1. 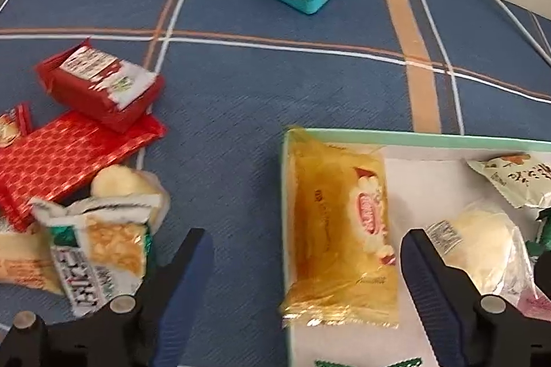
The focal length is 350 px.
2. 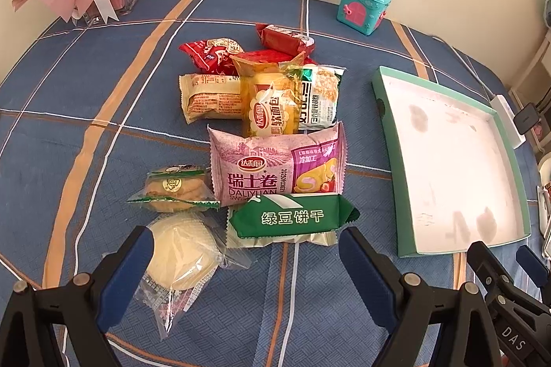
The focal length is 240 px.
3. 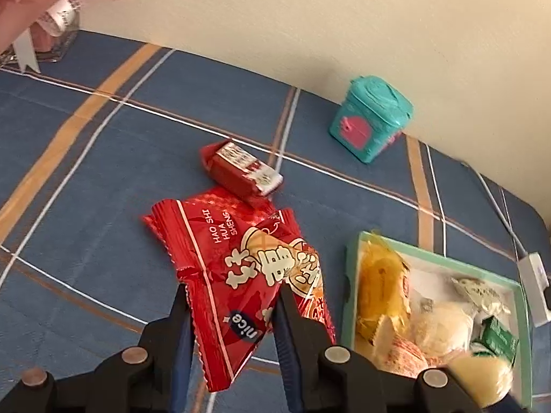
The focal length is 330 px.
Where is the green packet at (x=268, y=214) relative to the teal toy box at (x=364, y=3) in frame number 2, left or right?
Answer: left
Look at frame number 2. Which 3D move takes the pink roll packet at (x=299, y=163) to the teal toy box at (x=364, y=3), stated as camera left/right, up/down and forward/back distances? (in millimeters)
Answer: right by 161; up by 263; forward by 138
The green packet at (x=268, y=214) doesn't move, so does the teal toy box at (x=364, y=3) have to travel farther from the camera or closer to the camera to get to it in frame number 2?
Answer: closer
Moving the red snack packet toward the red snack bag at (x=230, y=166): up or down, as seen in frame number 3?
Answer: up
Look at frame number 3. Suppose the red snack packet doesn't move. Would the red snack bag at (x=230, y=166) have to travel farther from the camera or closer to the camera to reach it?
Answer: closer
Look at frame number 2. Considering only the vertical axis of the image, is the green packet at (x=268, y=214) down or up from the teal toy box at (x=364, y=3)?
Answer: down
